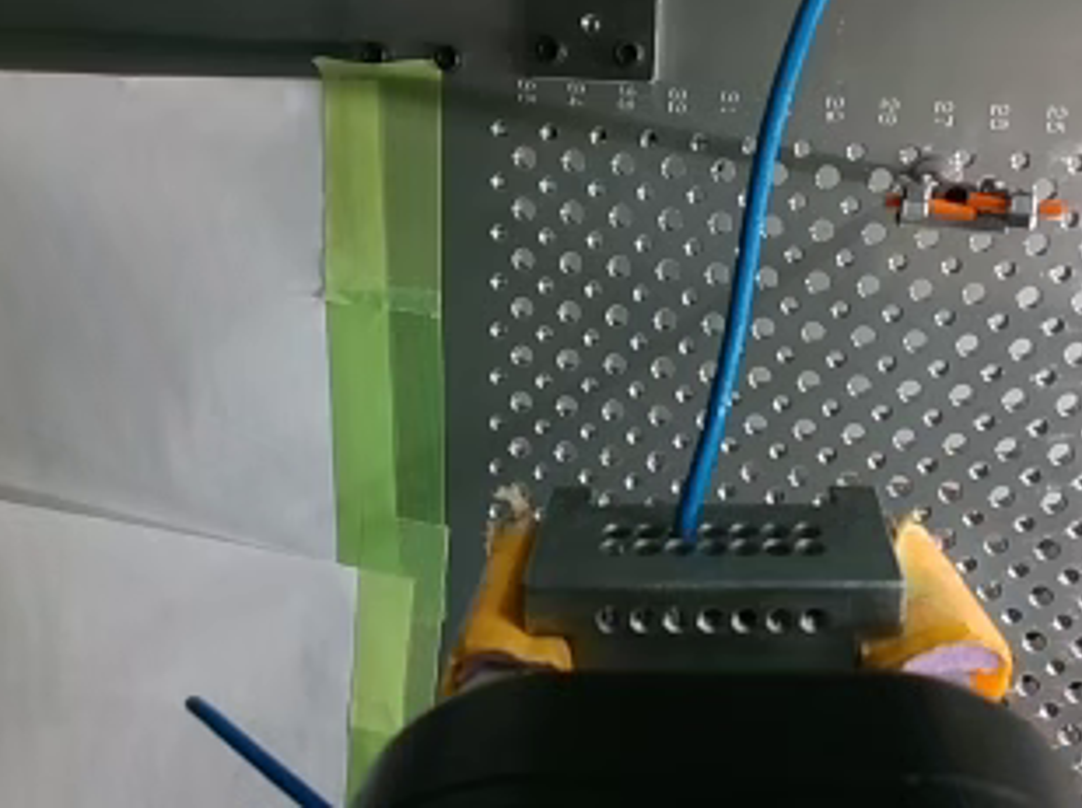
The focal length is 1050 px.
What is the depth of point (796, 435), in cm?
43.0
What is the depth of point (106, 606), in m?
0.51
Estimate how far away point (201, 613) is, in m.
0.50
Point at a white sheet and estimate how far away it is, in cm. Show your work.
Pixel: (141, 362)
Endpoints: (141, 82), (141, 519)
Size in the image = 519 - 82 = 437 px
Actual size ≈ 19.5 cm
Depth = focal length × actual size / size in the image = 1050 × 19.5 / 437 = 46.9 cm
